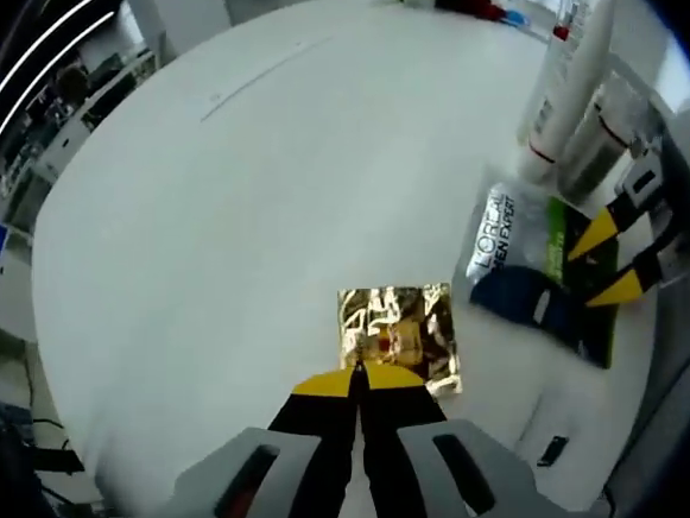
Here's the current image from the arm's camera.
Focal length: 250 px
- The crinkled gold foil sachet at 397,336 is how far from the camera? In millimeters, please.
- 130 mm
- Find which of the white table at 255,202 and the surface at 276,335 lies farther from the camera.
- The white table at 255,202
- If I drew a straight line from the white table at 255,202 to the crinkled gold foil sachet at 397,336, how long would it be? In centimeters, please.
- 13.4 cm
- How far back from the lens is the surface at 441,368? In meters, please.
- 0.119 m
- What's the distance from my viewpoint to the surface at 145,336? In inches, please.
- 5.5 in
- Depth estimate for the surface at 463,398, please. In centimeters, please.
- 11.1 cm
